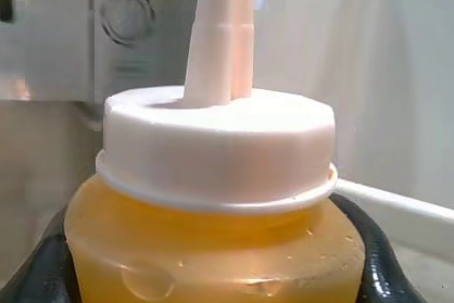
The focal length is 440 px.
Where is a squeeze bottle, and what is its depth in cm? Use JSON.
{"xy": [218, 260], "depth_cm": 5.7}
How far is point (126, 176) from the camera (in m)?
0.063
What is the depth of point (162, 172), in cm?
5.9
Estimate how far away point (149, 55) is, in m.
0.316
